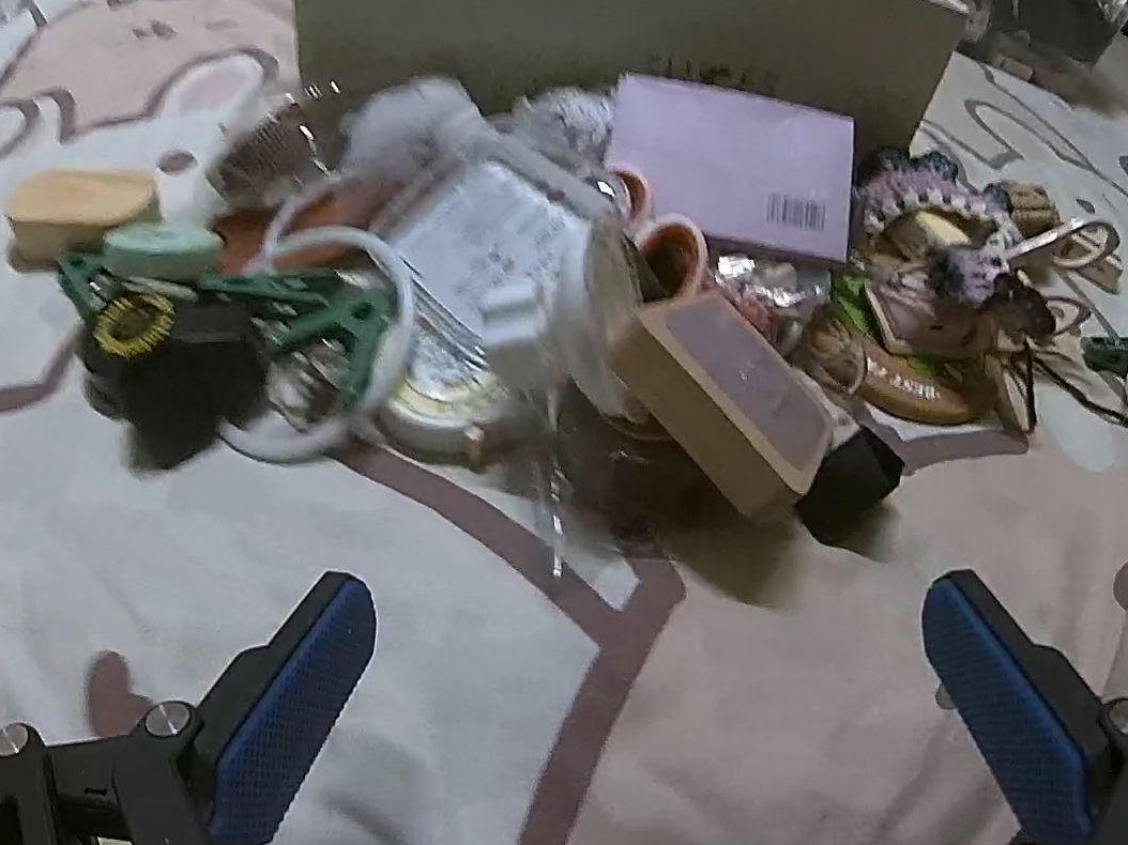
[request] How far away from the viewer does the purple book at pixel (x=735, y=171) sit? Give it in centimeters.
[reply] 24.0 cm
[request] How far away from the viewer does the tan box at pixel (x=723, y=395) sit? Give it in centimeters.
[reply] 16.7 cm
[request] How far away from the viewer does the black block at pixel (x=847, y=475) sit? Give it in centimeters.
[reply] 19.2 cm
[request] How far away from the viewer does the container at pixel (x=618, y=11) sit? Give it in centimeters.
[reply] 24.5 cm
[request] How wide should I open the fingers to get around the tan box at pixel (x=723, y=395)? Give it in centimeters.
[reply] 6.4 cm
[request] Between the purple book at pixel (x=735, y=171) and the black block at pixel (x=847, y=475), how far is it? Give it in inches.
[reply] 4.8 in
